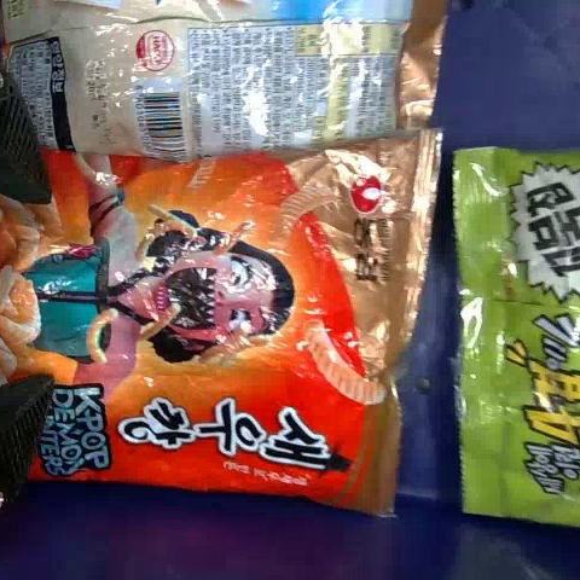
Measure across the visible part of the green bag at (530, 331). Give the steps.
Actual size ≈ 16.3 cm
Endpoints: (530, 152), (530, 521)
Size in the image = 521 - 152 = 369 px
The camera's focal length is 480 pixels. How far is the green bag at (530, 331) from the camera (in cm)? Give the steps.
Depth = focal length * actual size / size in the image = 480 * 16.3 / 369 = 21.2 cm
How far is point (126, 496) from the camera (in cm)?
22.5
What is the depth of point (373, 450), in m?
0.208
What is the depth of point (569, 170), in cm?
18.8
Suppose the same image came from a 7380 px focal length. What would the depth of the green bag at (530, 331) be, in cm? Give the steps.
Depth = focal length * actual size / size in the image = 7380 * 16.3 / 369 = 326.0 cm
